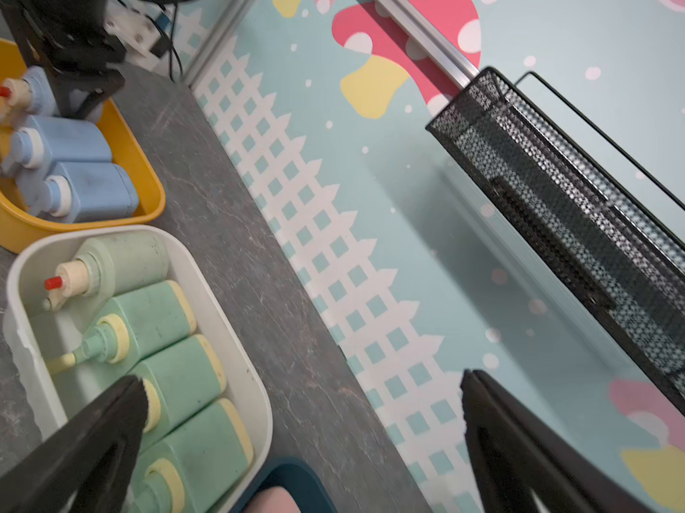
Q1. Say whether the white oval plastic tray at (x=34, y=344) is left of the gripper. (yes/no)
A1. yes

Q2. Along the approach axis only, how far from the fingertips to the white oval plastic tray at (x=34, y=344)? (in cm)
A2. Roughly 9.4 centimetres ahead of the tips.

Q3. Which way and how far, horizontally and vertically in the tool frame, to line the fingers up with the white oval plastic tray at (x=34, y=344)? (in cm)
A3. Move the gripper 18.1 centimetres left and 8.1 centimetres down.

